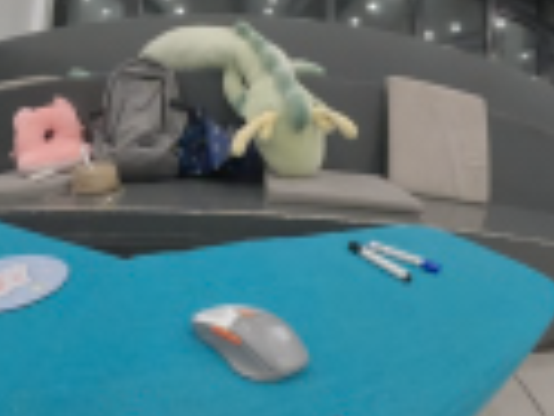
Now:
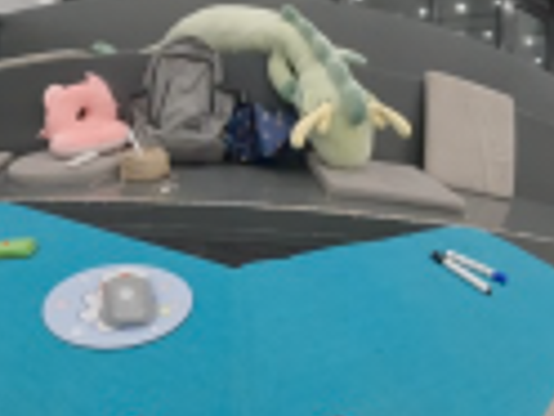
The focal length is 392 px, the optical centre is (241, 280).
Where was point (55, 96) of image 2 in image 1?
[24, 118]
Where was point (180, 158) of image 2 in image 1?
[134, 174]
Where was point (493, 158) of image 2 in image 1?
[464, 162]
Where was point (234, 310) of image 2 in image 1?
[97, 289]
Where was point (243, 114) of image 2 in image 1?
[195, 129]
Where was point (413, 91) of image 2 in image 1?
[374, 99]
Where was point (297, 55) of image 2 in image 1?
[247, 68]
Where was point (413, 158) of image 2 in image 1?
[376, 168]
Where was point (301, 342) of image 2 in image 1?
[143, 315]
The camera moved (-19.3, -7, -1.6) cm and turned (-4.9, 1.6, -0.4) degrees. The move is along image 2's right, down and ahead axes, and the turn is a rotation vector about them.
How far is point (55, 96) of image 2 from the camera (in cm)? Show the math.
Match in image 1: (24, 118)
Lens distortion: too large to triangulate
Depth by eye ≈ 113.8 cm
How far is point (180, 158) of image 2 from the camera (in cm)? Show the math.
Match in image 1: (134, 174)
Lens distortion: too large to triangulate
Depth by eye ≈ 123.3 cm
